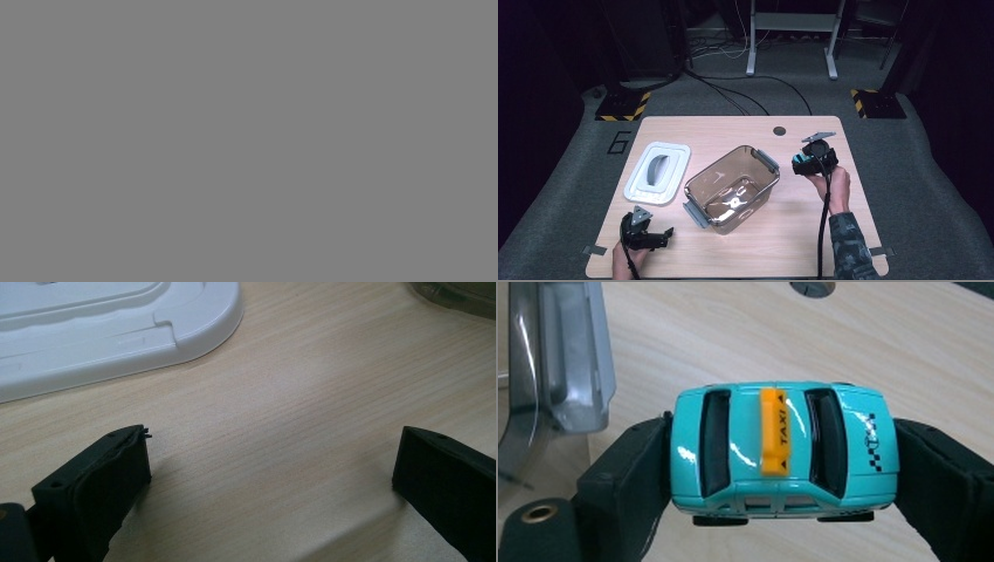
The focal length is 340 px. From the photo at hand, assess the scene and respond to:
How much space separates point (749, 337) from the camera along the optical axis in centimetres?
29.8

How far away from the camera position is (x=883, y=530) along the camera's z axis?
9.46 inches

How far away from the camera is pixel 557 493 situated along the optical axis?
226 millimetres

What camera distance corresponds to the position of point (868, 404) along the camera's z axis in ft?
0.284

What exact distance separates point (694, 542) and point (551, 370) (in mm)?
141

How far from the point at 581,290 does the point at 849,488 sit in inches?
6.18

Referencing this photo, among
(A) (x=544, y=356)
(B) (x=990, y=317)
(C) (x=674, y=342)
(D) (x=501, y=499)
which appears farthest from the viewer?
(B) (x=990, y=317)

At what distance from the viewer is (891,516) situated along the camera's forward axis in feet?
0.804

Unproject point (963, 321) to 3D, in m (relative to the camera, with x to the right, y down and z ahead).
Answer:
(0.226, -0.104, 0.340)

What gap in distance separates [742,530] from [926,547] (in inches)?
5.26

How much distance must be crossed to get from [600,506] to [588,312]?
12.4 cm

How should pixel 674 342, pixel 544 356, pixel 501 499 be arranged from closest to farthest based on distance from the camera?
1. pixel 501 499
2. pixel 544 356
3. pixel 674 342

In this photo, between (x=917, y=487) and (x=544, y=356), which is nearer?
(x=917, y=487)

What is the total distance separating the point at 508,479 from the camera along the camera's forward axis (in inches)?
4.24

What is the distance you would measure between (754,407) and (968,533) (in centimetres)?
5.3

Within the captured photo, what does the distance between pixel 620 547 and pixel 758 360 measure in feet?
0.785

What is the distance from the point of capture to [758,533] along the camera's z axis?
231mm

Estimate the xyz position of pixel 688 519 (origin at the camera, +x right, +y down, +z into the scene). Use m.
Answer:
(-0.039, 0.067, 0.229)

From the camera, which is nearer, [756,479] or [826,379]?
[756,479]

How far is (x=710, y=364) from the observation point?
28.2 centimetres

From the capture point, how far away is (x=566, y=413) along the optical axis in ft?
0.462

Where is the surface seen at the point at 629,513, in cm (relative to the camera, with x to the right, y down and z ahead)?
(-2.4, 1.9, 6.9)

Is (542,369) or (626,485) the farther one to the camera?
(542,369)
